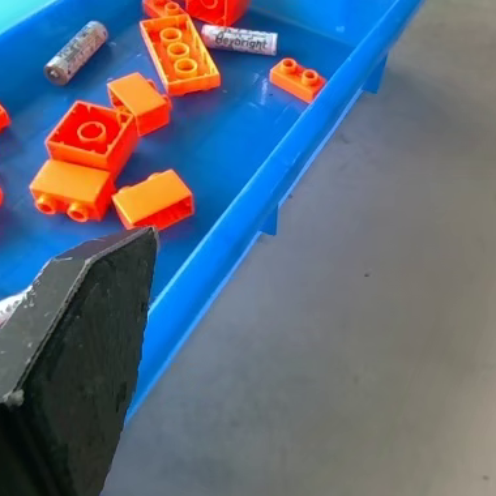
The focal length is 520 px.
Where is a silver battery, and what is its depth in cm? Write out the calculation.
Pixel: (231, 38)
Opposite edges: (202, 35), (277, 44)
Apparent span = sqrt((277 - 202)**2 + (44 - 35)**2) = 76 px
Physical span ~ 4.3 cm
Distance = focal length * physical span / apparent span = 520 * 4.3 / 76 = 29.4 cm
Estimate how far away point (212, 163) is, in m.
0.253
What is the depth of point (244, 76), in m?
0.289
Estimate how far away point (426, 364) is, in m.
0.212
